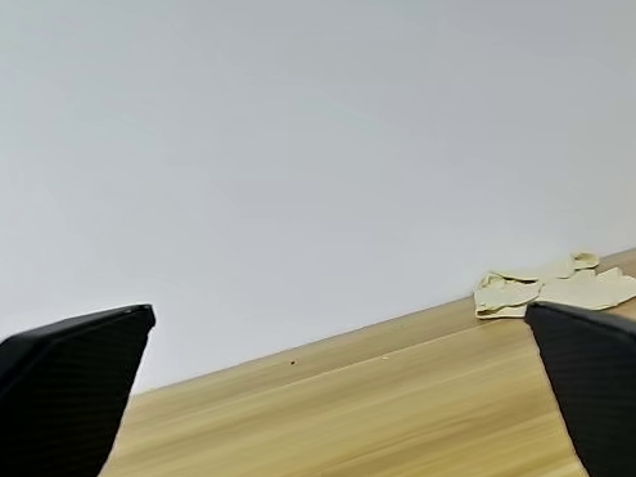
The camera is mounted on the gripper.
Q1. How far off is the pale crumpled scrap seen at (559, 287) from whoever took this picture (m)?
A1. 0.600 metres

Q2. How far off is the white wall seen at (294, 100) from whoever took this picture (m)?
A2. 0.600 metres

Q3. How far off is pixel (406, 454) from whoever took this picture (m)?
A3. 0.312 metres

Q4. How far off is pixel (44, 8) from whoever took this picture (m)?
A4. 0.557 metres

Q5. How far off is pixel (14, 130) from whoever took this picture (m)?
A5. 0.556 metres

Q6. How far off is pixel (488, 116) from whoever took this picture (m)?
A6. 0.637 metres

